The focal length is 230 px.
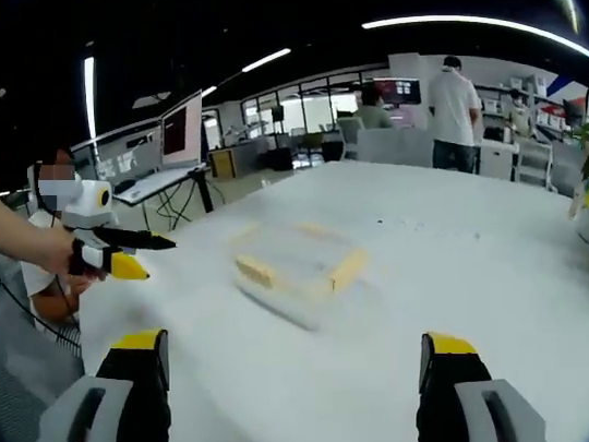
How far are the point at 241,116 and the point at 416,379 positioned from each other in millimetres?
6686

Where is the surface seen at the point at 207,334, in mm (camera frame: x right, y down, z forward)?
(-111, 145, 256)

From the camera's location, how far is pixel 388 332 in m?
0.224

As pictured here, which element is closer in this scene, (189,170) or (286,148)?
(189,170)

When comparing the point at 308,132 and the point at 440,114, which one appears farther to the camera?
the point at 308,132

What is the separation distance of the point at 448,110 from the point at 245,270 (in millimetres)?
2614

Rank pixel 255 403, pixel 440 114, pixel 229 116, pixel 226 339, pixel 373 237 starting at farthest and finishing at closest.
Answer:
pixel 229 116, pixel 440 114, pixel 373 237, pixel 226 339, pixel 255 403

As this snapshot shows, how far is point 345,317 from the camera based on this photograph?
0.259m

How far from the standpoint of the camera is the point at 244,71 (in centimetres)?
455.6

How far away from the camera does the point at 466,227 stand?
0.392 m

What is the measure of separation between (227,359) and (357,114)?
262.5cm

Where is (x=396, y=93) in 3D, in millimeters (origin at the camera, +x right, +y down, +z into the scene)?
(1421, -1796, 2650)

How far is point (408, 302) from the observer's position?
0.258m

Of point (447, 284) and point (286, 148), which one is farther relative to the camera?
point (286, 148)

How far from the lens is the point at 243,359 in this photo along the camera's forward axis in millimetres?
218

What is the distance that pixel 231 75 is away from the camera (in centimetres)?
465.9

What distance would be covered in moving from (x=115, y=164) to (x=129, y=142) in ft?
2.217

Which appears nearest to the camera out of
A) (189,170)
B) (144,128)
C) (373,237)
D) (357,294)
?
(357,294)

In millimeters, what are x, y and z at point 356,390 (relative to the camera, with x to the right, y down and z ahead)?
(59, 157, 168)

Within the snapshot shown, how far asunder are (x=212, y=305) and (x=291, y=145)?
5.411 m

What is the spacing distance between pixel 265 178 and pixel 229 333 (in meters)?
4.505

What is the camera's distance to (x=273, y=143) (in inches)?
214.11

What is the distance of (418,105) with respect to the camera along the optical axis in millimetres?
2825
